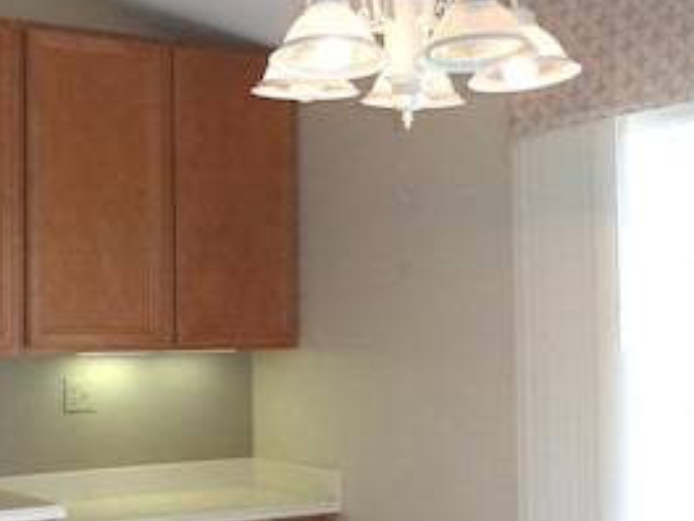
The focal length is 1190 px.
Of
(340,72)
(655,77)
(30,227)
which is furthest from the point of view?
(30,227)

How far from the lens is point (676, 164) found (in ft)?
10.7

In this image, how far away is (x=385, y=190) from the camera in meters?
4.09

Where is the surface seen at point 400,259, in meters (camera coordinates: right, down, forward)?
(0.18, 0.00, 4.02)

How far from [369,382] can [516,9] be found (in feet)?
8.23

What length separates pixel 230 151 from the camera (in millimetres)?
4326

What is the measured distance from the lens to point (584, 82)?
329 cm

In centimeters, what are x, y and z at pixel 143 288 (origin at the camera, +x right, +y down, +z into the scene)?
(-71, 10, 409)

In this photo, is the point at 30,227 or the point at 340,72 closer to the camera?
the point at 340,72

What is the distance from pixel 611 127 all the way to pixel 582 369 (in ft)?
2.14

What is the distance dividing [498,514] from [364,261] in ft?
3.40

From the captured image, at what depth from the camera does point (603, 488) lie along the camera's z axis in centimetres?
321

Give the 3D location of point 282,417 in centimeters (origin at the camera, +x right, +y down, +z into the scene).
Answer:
(-25, 60, 458)

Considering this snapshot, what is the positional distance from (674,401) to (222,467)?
2009 mm

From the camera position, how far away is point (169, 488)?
446 cm

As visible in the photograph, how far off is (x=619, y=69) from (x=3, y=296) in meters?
2.01

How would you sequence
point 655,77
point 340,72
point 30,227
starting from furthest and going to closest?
1. point 30,227
2. point 655,77
3. point 340,72

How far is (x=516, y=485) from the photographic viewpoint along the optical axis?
351 cm

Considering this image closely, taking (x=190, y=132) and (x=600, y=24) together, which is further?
(x=190, y=132)

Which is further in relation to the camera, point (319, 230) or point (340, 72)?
point (319, 230)

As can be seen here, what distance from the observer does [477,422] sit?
3688 millimetres

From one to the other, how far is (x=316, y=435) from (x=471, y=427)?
0.85 metres

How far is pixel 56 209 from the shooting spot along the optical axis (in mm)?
3907
